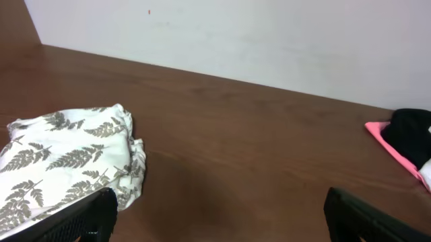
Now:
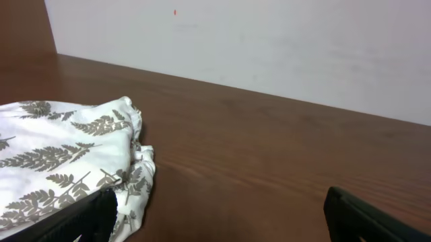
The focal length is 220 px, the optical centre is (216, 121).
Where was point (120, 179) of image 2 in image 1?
[126, 171]
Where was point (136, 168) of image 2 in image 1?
[134, 160]
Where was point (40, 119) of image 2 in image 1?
[63, 130]
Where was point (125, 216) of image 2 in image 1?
[131, 190]
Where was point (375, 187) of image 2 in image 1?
[295, 157]
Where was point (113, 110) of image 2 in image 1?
[111, 117]
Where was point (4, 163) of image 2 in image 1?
[53, 165]
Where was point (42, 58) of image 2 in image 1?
[29, 51]
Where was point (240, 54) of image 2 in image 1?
[207, 48]
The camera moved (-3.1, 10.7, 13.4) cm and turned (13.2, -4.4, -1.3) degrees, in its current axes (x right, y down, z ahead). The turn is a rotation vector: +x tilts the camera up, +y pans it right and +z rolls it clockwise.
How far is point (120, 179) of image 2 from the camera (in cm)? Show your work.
In image 1: (126, 171)
Lens distortion: small
Without the rotation = (126, 171) rotated by (-13.2, 4.4, 1.3) degrees = (137, 224)
Disparity in y = 224 - 179 = 45 px
Pixels from centre = 224 - 121 = 103 px
Depth = (focal length * move down - pixels from centre * move ahead) / disparity = (220 * 10.7 - 103 * 13.4) / 45 = (2354 - 1380.2) / 45 = 973.8 / 45 = 21.6 cm
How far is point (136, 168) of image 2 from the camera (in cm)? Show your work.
In image 1: (134, 160)
Lens distortion: small
Without the rotation = (134, 160) rotated by (-13.2, 4.4, 1.3) degrees = (146, 212)
Disparity in y = 212 - 168 = 44 px
Pixels from centre = 212 - 121 = 91 px
Depth = (focal length * move down - pixels from centre * move ahead) / disparity = (220 * 10.7 - 91 * 13.4) / 44 = (2354 - 1219.4) / 44 = 1134.6 / 44 = 25.8 cm
